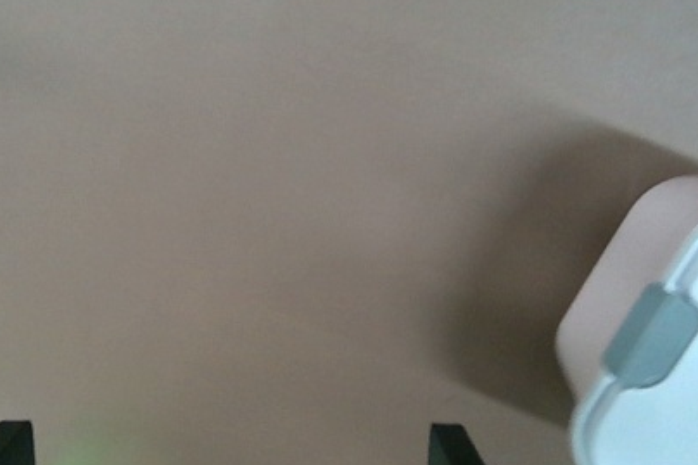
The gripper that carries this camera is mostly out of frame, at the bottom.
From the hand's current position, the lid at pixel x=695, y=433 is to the right.
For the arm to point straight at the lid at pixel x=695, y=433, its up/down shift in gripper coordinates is 107 mm down.
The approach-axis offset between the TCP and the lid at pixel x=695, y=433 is 256 mm.
